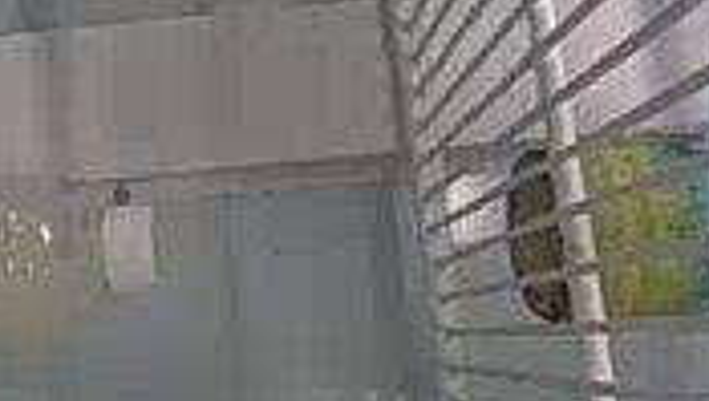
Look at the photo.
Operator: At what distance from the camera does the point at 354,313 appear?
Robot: 46.5 centimeters
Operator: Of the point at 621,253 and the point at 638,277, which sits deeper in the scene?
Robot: The point at 638,277
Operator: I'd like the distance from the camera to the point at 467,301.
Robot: 45.3 centimeters
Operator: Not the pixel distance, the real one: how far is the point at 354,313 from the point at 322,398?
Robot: 4.7 centimeters
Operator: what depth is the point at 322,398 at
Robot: 45.4 centimeters
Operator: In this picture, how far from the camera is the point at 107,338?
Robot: 44.4 centimeters
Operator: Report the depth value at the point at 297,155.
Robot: 45.0 centimeters
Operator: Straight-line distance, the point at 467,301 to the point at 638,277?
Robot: 16.7 centimeters
